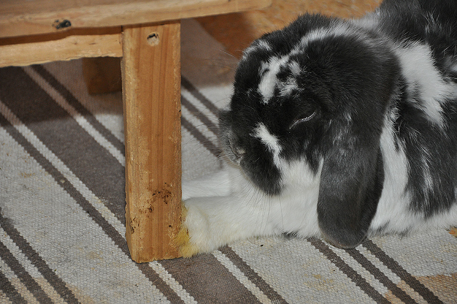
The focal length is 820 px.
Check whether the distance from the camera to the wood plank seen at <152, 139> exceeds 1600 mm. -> No.
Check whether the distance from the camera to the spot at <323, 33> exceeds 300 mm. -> Yes.
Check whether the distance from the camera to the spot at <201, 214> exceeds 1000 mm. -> No.
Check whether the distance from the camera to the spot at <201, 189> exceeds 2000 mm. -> No.
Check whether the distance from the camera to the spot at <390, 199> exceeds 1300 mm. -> No.
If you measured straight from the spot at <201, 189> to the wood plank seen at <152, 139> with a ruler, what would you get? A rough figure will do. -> 14 cm.
